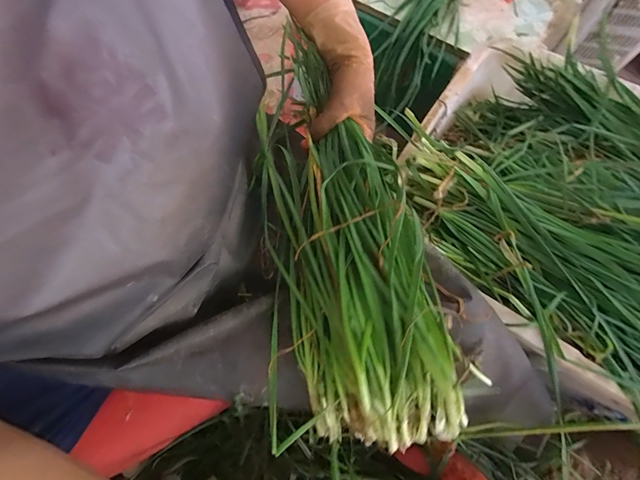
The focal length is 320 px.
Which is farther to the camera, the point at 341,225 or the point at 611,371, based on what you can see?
the point at 611,371

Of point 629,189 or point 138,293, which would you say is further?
point 629,189

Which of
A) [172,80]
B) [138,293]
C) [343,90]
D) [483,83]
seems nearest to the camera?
[172,80]

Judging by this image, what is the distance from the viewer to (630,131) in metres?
0.53

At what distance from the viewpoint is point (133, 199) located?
21.3cm

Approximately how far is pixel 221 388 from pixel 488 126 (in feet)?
2.10

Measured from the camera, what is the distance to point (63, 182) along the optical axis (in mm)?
180

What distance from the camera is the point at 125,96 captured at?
0.19 metres

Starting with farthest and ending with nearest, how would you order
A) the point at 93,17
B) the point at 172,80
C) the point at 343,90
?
the point at 343,90, the point at 172,80, the point at 93,17

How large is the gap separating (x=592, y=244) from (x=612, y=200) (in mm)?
130

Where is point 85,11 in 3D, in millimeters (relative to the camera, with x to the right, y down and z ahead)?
(-118, -115, 159)

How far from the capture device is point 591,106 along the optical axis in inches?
21.32

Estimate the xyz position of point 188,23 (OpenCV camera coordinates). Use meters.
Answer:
(-0.081, -0.134, 0.195)

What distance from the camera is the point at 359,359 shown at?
269mm

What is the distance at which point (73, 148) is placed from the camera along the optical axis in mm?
179

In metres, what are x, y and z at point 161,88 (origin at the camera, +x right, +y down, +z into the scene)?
(-0.099, -0.094, 0.197)

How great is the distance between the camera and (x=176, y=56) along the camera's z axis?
0.20 meters

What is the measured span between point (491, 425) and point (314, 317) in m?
0.29

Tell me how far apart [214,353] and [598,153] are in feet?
2.21

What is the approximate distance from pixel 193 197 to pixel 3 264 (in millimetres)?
113

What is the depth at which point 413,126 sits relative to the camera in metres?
0.50

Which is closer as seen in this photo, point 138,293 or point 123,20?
point 123,20

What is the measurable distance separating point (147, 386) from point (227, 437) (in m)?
0.28
